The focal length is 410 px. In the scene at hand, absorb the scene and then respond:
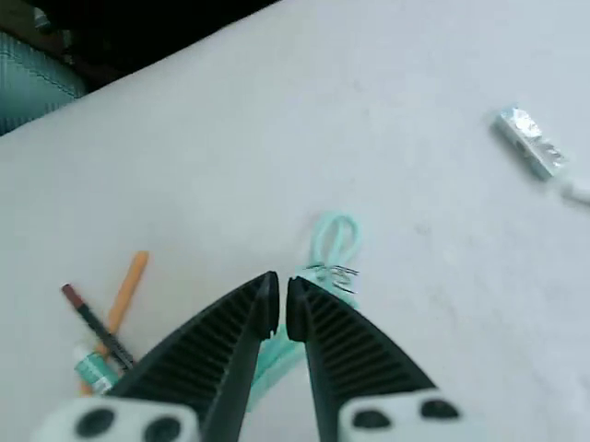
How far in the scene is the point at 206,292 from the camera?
347mm

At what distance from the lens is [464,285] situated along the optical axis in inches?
11.67

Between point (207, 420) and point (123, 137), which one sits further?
point (123, 137)

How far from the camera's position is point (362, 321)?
0.11 m

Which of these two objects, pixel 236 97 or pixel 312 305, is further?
pixel 236 97

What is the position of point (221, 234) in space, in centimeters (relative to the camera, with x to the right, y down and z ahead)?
(-7.0, 1.1, 35.1)

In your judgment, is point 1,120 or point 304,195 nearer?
point 304,195

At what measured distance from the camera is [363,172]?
1.070 feet

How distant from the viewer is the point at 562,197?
288mm

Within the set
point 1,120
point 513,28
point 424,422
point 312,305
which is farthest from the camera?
point 1,120

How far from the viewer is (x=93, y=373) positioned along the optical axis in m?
0.33

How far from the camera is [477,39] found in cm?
31.8

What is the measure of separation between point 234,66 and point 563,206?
0.937ft

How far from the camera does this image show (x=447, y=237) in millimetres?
304

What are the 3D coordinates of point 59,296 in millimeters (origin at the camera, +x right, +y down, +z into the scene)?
(-229, 70, 389)

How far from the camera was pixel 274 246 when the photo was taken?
1.106 ft

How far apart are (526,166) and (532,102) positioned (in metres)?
0.05

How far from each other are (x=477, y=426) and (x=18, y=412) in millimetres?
456

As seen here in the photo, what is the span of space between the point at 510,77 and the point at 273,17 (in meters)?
0.20

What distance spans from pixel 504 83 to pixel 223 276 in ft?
0.86

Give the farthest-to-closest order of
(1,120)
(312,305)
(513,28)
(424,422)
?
(1,120) > (513,28) > (312,305) > (424,422)

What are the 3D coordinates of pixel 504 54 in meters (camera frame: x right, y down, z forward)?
(0.149, -0.124, 0.311)

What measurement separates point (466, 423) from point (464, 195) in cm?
25.3
